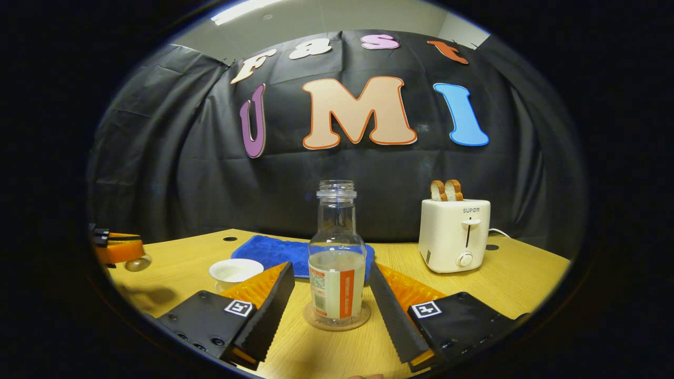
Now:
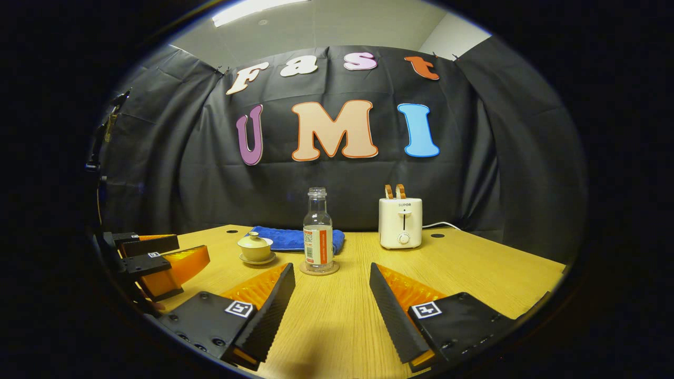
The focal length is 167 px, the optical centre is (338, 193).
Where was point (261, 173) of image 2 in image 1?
[267, 168]
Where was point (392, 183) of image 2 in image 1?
[441, 179]
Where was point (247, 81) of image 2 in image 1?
[253, 68]
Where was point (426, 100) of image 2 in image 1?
[463, 82]
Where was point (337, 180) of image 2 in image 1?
[364, 175]
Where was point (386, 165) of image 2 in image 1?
[428, 155]
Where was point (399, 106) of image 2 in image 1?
[435, 85]
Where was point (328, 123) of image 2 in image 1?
[349, 101]
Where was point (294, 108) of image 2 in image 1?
[305, 86]
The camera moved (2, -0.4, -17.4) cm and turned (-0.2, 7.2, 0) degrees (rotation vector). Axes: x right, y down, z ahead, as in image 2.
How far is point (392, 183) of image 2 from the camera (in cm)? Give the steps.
In image 1: (441, 179)
Lens distortion: too large to triangulate
Depth by eye: about 64.1 cm
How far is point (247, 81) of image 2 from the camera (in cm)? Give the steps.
In image 1: (253, 68)
Lens distortion: too large to triangulate
Depth by eye: about 70.0 cm
